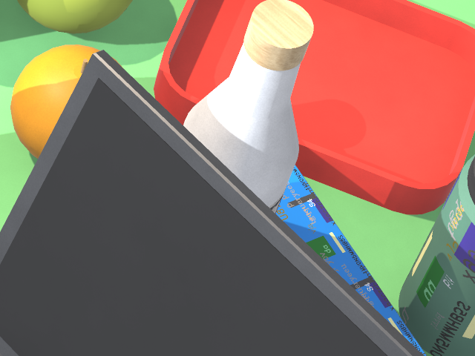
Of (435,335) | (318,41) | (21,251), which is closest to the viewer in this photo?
(21,251)

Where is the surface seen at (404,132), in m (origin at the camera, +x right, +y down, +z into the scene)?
(0.100, -0.027, 1.242)

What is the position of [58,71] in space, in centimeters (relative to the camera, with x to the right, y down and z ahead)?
(-9.9, -5.9, 113.6)

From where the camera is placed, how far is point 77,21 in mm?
1199

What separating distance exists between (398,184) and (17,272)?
24.7 centimetres

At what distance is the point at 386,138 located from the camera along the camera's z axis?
4.057ft

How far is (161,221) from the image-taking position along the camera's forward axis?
3.252 ft

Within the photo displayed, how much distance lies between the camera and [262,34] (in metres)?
0.96

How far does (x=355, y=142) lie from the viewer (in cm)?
123.0

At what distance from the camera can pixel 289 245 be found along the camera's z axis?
949 millimetres

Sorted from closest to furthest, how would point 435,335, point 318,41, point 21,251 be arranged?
1. point 21,251
2. point 435,335
3. point 318,41

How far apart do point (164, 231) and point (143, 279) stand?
1.24 inches

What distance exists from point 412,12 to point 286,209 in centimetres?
19.5

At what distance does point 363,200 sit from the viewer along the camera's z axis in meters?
1.21

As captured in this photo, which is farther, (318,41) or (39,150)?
(318,41)

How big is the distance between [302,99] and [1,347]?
26.4cm

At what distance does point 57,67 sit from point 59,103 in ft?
0.07

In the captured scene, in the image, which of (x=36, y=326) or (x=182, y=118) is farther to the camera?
(x=182, y=118)

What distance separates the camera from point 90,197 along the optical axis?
39.95 inches

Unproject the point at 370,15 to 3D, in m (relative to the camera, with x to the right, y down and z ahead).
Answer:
(0.083, -0.102, 1.287)

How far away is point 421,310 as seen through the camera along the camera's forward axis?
3.721ft

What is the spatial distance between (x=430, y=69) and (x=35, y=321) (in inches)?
13.35

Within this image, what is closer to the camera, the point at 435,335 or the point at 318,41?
the point at 435,335
